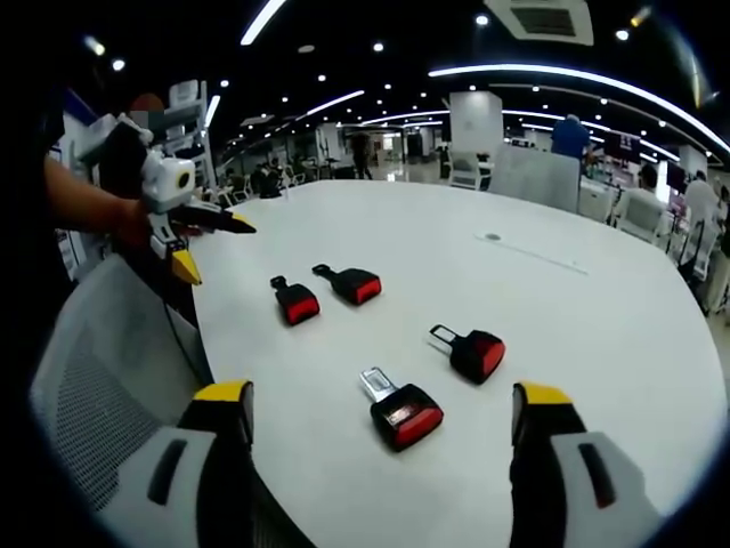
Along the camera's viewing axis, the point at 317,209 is 36 in out.
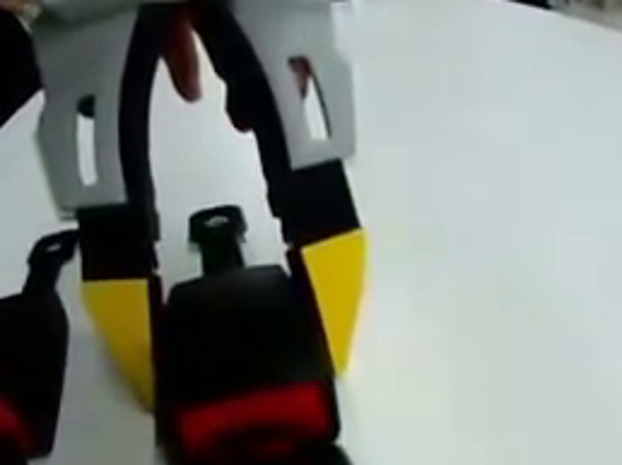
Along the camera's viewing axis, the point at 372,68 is 21 in out.
